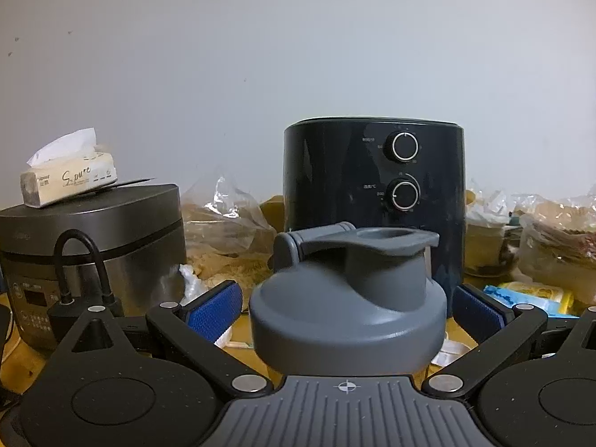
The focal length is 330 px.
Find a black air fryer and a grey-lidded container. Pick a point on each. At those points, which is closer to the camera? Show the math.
Black air fryer: at (363, 171), depth ≈ 38.1 cm
Grey-lidded container: at (350, 302), depth ≈ 10.5 cm
Comparison: 10.5 < 38.1
Closer to the camera: grey-lidded container
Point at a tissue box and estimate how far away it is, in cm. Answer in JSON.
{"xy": [87, 167], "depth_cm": 30.7}
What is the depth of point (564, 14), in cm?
92.7
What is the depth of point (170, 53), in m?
0.69
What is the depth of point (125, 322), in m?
0.08
